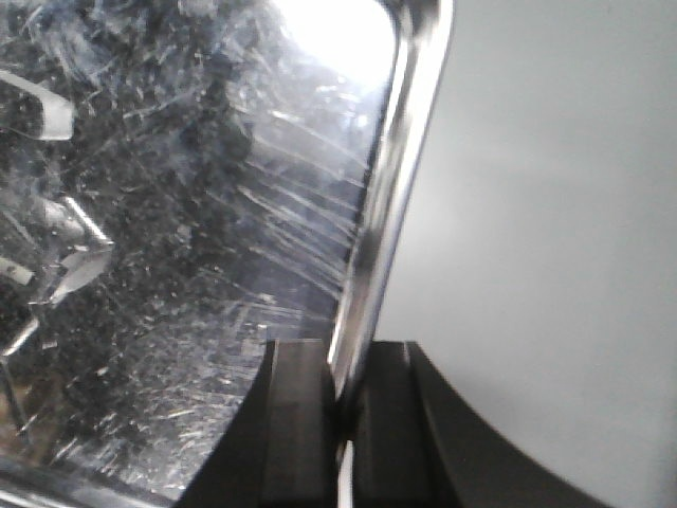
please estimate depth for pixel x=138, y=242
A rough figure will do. 0.16 m.
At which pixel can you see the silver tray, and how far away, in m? x=180, y=243, 0.16 m
